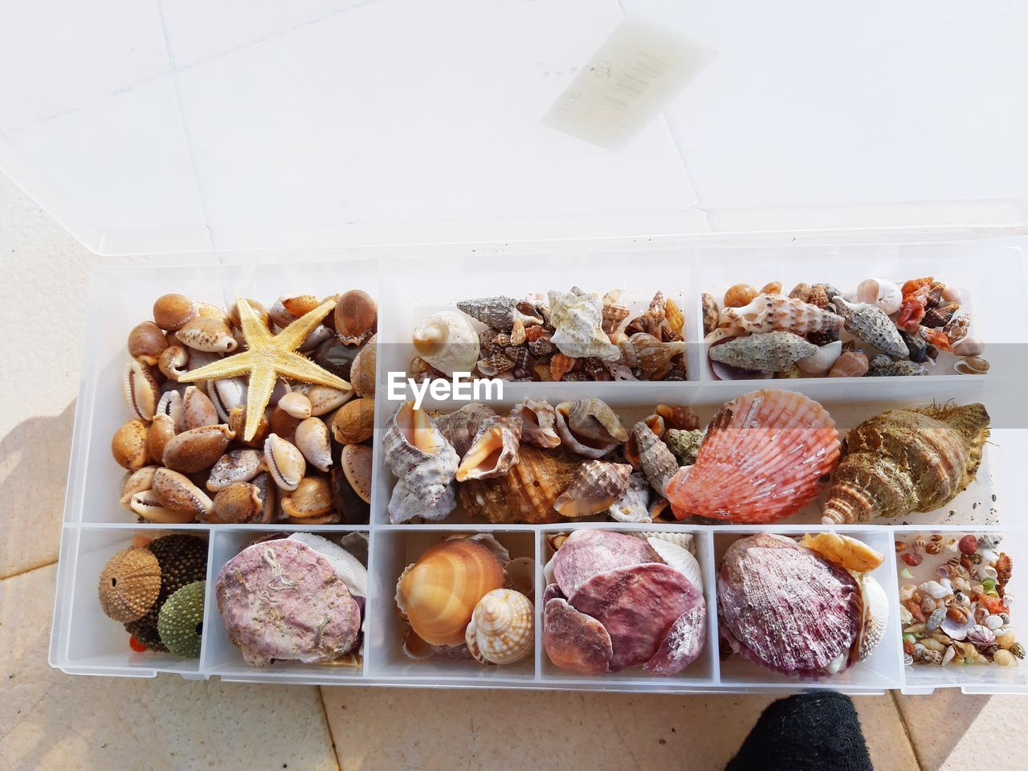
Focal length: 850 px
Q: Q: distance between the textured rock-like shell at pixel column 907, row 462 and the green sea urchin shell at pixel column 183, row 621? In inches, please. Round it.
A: 10in
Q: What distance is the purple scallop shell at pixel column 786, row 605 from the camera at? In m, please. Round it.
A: 0.28m
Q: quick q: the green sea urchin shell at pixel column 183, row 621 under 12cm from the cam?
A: nope
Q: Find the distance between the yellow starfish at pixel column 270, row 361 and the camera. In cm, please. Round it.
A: 32cm
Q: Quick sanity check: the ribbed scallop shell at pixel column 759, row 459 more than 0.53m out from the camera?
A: nope
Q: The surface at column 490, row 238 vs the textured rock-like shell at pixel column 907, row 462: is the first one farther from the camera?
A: yep
